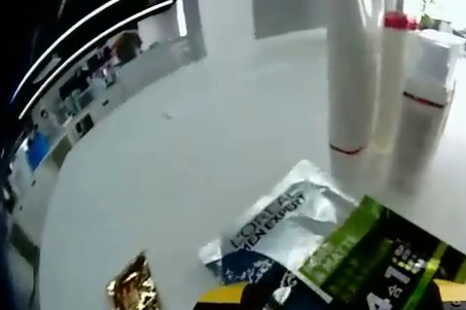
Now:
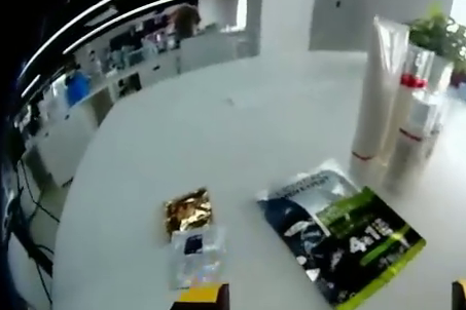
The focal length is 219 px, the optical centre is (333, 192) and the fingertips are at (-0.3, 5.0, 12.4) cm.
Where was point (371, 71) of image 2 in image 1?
[341, 14]
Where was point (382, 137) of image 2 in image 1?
[372, 112]
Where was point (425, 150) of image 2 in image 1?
[443, 120]
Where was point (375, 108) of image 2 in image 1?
[358, 67]
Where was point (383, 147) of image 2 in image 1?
[375, 127]
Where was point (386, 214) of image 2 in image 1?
[407, 233]
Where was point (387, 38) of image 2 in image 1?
out of view
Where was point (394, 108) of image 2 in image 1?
[383, 64]
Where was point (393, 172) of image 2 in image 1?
[403, 162]
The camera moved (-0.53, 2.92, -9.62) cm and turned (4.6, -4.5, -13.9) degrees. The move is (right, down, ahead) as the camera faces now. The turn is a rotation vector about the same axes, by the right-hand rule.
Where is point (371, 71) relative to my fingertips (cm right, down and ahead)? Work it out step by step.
Match in image 1: (341, 14)
Lens distortion: too large to triangulate
Estimated depth ≈ 17.8 cm
Right of the camera ≈ 3.5 cm
Down from the camera ≈ -11.2 cm
From the fingertips = (right, down, depth) - fingertips = (3.5, -11.2, 17.8) - (-0.3, 5.0, 12.4) = (3.8, -16.2, 5.4) cm
Would the fingertips close on that exact spot? no
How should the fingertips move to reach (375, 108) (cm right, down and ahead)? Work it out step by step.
Match in image 1: (358, 67)
Lens distortion: large, but it has little effect on this depth
With the camera's turn undone = (358, 67) rotated by (-4.6, 4.5, 13.9) degrees = (401, 99)
Shift in x = 401 - 375 = 26 px
Pixels from centre = 401 - 333 = 68 px
Depth = (focal length · move right - pixels from centre · move ahead) / shift = (219 · (-0.53) - 68 · (-9.62)) / 26 = (-116.07 - (-654.16)) / 26 = 538.09 / 26 = 20.7 cm
Right of the camera ≈ 4.3 cm
Down from the camera ≈ -8.5 cm
From the fingertips = (right, down, depth) - fingertips = (4.3, -8.5, 20.7) - (-0.3, 5.0, 12.4) = (4.6, -13.5, 8.3) cm
Would the fingertips close on that exact spot? no
